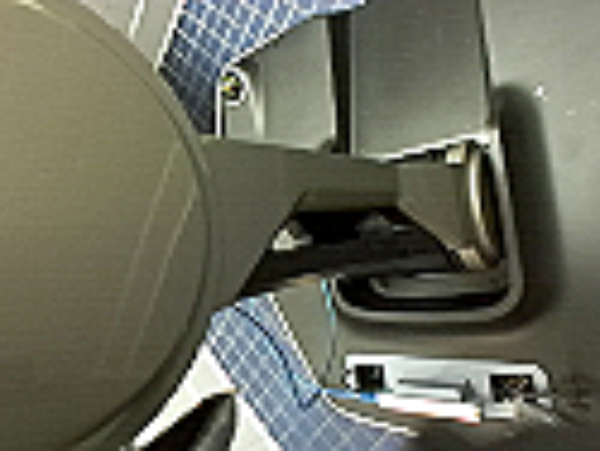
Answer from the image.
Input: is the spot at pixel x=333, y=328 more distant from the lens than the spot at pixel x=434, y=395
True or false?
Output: True.
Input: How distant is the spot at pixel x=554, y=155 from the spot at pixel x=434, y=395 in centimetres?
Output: My estimate is 26.6 centimetres.
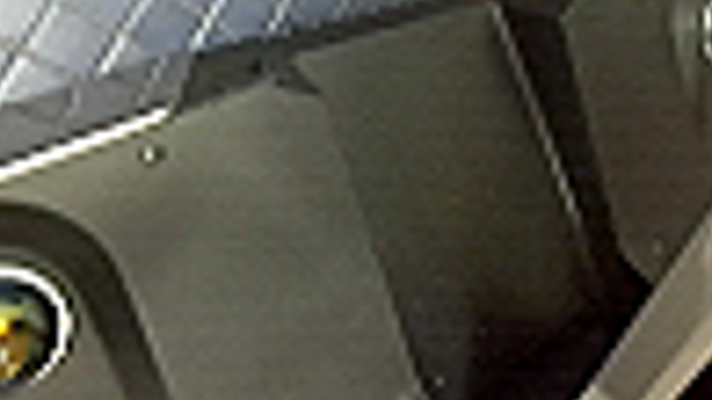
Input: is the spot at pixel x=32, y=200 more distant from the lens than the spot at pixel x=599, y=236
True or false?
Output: False.
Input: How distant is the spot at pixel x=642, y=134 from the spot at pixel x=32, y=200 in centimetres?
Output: My estimate is 39.5 centimetres.
